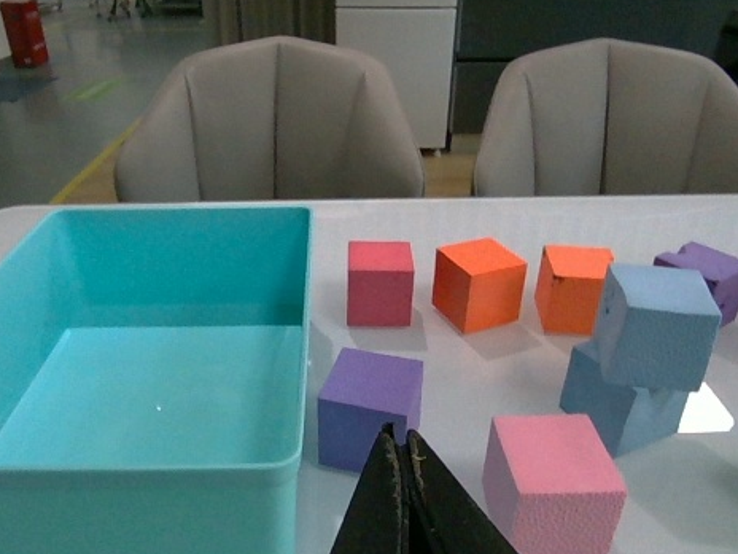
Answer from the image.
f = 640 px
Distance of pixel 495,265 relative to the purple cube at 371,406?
22.4 centimeters
